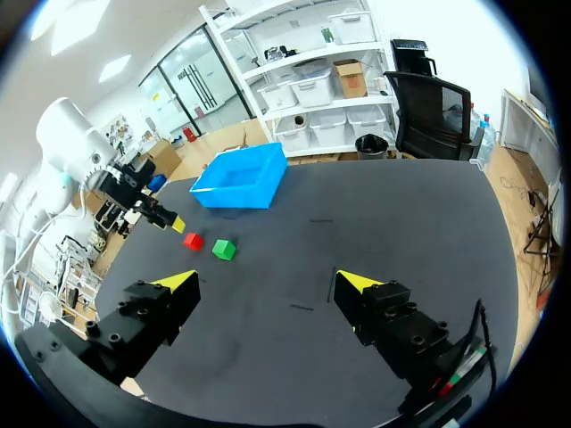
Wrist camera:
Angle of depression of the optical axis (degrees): 45
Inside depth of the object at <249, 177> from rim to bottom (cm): 7.0
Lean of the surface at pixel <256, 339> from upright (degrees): 90
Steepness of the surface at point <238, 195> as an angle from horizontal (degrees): 87
